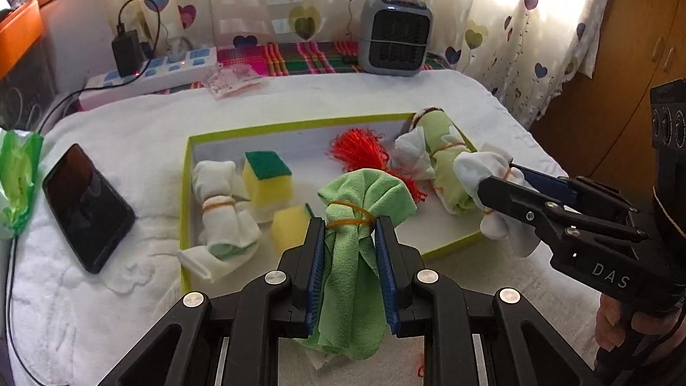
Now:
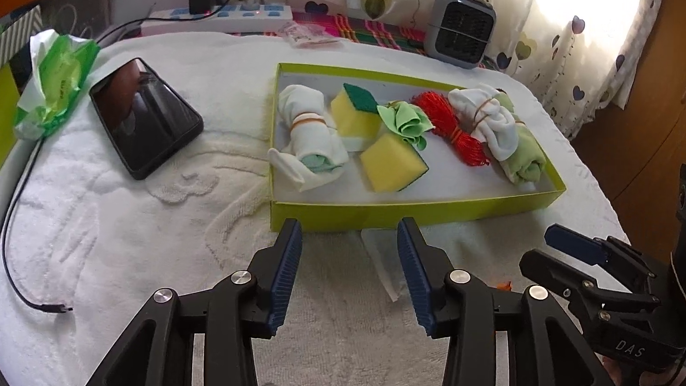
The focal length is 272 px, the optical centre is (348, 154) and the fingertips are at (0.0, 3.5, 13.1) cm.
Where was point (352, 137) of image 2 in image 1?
[264, 206]
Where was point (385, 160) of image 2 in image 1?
[294, 228]
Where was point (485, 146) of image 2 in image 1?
[421, 180]
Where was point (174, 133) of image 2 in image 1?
[113, 225]
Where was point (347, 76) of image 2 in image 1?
[259, 134]
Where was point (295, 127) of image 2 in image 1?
[204, 213]
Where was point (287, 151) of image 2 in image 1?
[201, 239]
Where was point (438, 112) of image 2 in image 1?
[361, 152]
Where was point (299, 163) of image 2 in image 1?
[208, 255]
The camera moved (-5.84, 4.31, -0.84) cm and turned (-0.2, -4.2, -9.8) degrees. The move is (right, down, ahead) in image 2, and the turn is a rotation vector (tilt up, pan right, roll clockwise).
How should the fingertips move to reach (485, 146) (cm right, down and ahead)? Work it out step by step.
Same point in image 1: (421, 180)
Lens distortion: too large to triangulate
Estimated depth ≈ 24.1 cm
Right of the camera ≈ 13.4 cm
Down from the camera ≈ -0.8 cm
Offset = (right, down, depth) - fingertips = (13.4, -0.8, 24.1) - (0.0, 3.5, 13.1) = (13.4, -4.3, 11.0) cm
Would closing now pinch that exact spot? no
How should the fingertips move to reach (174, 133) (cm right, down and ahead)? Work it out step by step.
Same point in image 1: (113, 225)
Lens distortion: too large to triangulate
Estimated depth ≈ 18.1 cm
Right of the camera ≈ -13.6 cm
Down from the camera ≈ -1.6 cm
Offset = (right, down, depth) - fingertips = (-13.6, -1.6, 18.1) - (0.0, 3.5, 13.1) = (-13.6, -5.1, 5.0) cm
Would closing now pinch that exact spot? no
